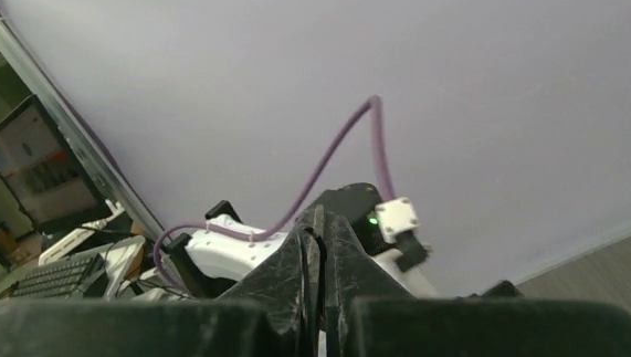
[request] Find the distance between point (569, 160) and the camera.
[reply] around 83.5cm
[request] Answer this for the image: point (410, 160) closer to the camera than point (59, 268)?
[reply] yes
[request] Does point (178, 176) fall at a range of less than 200cm from the camera?
[reply] yes
[request] What's the straight distance from point (410, 160) over to point (571, 108)?
[reply] around 28.8cm
[request] Need depth of point (571, 108) from the camera.
[reply] around 79.8cm
[request] Guess how far point (10, 229) is from the lens.
[reply] around 614.8cm
[request] Depth of point (629, 72) from the viewer?
[reply] around 76.8cm
[request] Estimate, in the real 3D scene, the distance from point (178, 176) to point (59, 268).
[reply] around 34.4cm
